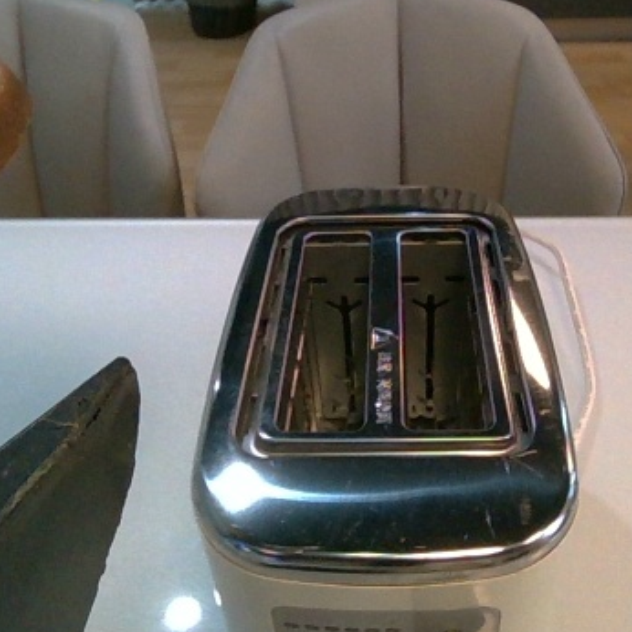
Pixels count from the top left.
<question>State the distance between the gripper fingertips and the toaster at (x=388, y=419).
1: 20.4 cm
2: 40.6 cm
3: 5.1 cm
4: 10.2 cm</question>
<answer>1</answer>
